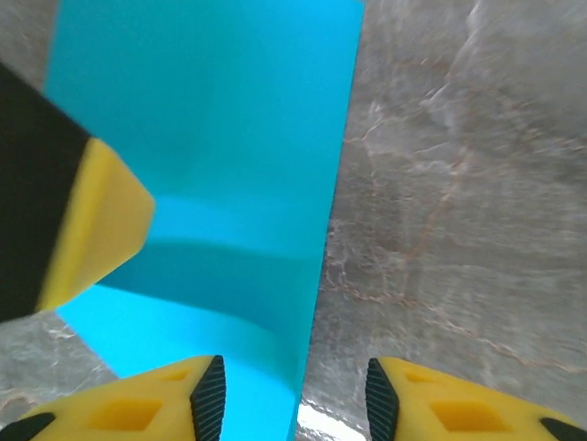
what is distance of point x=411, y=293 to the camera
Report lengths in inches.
5.3
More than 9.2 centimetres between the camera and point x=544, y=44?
yes
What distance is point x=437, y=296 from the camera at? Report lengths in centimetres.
13.4
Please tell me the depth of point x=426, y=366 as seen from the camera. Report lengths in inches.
5.4
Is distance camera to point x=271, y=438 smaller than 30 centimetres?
yes
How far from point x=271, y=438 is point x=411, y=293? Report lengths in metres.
0.075
